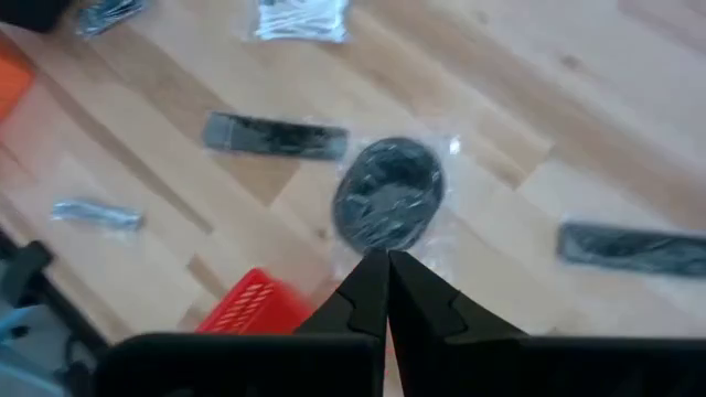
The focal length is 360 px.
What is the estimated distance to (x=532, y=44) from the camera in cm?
27.5

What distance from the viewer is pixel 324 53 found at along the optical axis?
0.303 metres

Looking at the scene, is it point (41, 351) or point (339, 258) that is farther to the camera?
point (41, 351)

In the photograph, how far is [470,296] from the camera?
269mm

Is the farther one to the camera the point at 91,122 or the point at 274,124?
the point at 91,122

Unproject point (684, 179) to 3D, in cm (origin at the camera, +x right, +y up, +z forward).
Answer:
(23.4, 1.5, 25.0)

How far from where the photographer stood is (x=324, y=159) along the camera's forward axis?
11.62 inches

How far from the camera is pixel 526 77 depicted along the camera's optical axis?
274 millimetres

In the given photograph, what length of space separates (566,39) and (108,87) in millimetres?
402

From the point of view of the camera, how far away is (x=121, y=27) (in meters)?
0.340

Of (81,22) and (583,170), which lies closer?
(583,170)

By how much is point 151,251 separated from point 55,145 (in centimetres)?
14.9

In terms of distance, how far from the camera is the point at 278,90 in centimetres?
30.8

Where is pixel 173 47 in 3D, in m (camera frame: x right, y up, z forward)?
(-0.166, 0.141, 0.329)

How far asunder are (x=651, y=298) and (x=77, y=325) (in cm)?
46.8

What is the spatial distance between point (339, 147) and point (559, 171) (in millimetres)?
169

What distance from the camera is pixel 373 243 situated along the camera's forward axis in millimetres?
281

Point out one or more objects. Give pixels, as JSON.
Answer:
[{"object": "clear packet", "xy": [388, 193]}, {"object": "clear sleeve", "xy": [274, 135]}]
